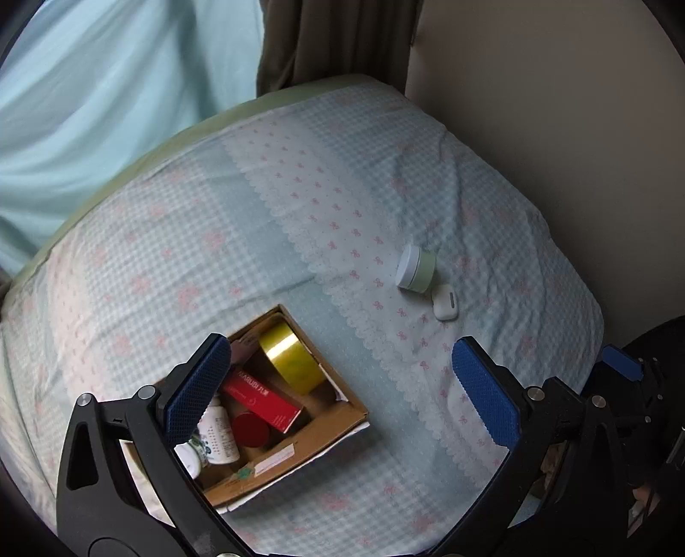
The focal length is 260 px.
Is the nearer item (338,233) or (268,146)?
(338,233)

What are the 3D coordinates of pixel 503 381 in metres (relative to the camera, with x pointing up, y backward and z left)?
(-0.041, -0.072, -0.056)

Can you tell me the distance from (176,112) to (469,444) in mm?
1120

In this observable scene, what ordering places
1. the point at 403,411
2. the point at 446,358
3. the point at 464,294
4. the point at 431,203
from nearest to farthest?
the point at 403,411
the point at 446,358
the point at 464,294
the point at 431,203

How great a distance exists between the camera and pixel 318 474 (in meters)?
0.295

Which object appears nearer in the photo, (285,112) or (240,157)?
(240,157)

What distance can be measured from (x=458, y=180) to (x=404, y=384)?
41.5cm

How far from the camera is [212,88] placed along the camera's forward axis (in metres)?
0.641

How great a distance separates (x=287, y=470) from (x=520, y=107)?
2.893ft

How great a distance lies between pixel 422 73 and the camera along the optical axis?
683mm

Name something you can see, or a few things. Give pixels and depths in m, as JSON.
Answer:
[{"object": "red cap", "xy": [250, 430], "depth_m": 0.284}, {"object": "cardboard box", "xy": [338, 423], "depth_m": 0.273}, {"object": "red carton", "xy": [260, 400], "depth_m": 0.301}]

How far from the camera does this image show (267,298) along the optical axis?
39.3cm

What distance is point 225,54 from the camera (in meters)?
0.563

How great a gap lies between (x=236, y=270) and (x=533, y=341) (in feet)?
1.802

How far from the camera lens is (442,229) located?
468 mm

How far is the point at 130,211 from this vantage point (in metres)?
0.420

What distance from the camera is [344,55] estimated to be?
62.8 cm

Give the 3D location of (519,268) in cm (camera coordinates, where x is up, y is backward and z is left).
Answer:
(-1.3, -45.1, -35.8)
